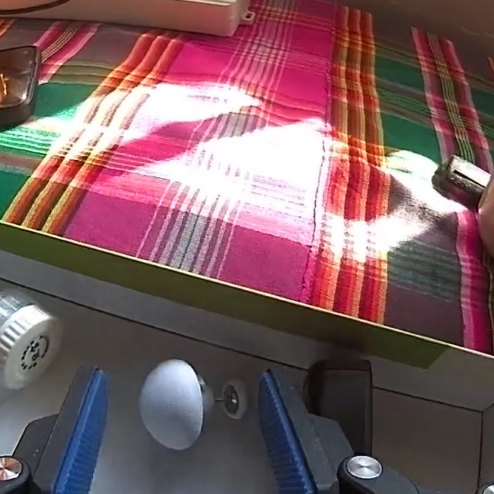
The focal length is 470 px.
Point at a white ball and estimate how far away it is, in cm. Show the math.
Pixel: (175, 398)
Opposite edges: (140, 393), (204, 413)
Span in the image = sqrt((204 - 140)**2 + (413 - 393)**2) = 67 px
Real span ~ 1.9 cm
Depth = focal length * real span / span in the image = 470 * 1.9 / 67 = 13.3 cm
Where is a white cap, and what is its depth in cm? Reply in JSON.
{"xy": [28, 340], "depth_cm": 13.0}
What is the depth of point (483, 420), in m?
0.134
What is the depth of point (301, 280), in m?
0.174
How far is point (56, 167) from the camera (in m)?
0.208
